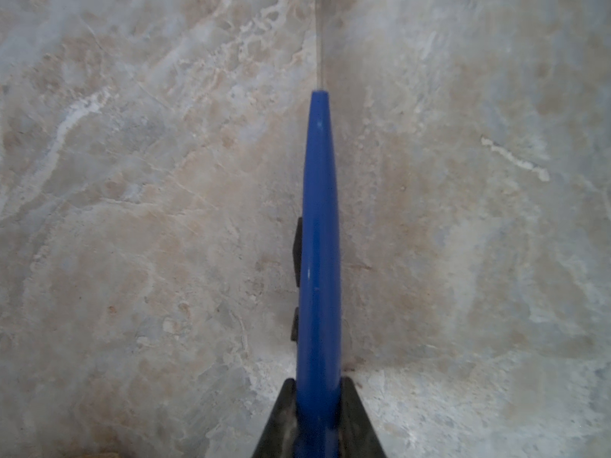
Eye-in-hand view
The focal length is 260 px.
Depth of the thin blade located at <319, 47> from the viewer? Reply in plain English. In camera coordinates, the thin blade located at <319, 47> has a depth of 10.7 cm.
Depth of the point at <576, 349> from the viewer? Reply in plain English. In camera coordinates, the point at <576, 349> has a depth of 9.1 cm.
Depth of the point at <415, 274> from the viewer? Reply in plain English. In camera coordinates, the point at <415, 274> has a depth of 10.1 cm.
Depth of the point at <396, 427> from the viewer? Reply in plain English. In camera coordinates, the point at <396, 427> has a depth of 10.3 cm.
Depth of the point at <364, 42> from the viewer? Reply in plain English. In camera coordinates, the point at <364, 42> has a depth of 10.4 cm.
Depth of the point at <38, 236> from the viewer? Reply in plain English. In camera coordinates, the point at <38, 236> has a depth of 13.2 cm.
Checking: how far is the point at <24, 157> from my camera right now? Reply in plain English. The depth of the point at <24, 157> is 13.3 cm.
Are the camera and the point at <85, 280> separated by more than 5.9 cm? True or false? True
